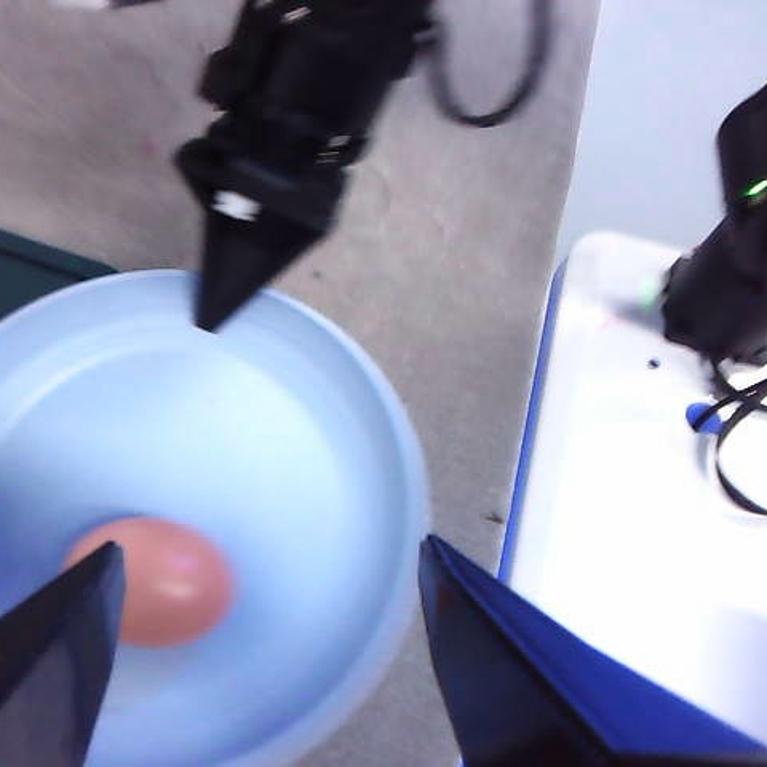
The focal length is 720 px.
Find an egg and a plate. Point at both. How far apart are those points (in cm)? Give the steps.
Egg: pixel (157, 579), depth ≈ 25.9 cm
Plate: pixel (280, 433), depth ≈ 30.0 cm
Offset in the image plane ≈ 6.5 cm
Depth offset = 30.0 − 25.9 = 4.1 cm
Distance = √(offset in the image plane² + depth offset²) = √(6.5² + 4.1²) = 7.7 cm
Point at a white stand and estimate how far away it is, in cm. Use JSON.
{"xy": [646, 529], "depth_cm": 36.0}
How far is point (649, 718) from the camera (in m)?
0.073
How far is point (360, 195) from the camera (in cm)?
44.9
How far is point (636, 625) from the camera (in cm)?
34.0
